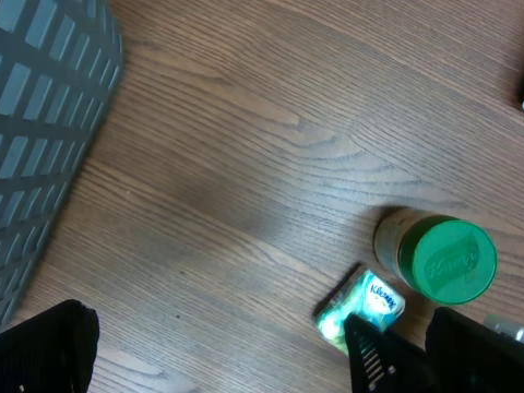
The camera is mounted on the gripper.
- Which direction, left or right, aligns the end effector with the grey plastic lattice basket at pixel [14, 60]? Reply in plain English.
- For the grey plastic lattice basket at pixel [14, 60], it's left.
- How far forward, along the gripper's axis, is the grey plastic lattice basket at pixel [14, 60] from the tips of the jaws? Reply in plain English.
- I'd say 104 millimeters.
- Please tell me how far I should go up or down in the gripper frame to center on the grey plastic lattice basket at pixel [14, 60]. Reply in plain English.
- Approximately 58 millimeters up.
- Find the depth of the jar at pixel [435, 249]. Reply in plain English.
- Close to 262 millimeters.
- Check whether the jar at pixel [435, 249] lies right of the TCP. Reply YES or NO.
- YES.
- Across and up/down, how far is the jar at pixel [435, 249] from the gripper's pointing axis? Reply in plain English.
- To center the jar at pixel [435, 249] on the tool axis, the gripper moves 132 millimeters right and 78 millimeters down.
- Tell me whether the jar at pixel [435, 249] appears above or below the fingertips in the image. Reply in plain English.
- In the image, the jar at pixel [435, 249] is above the fingertips.
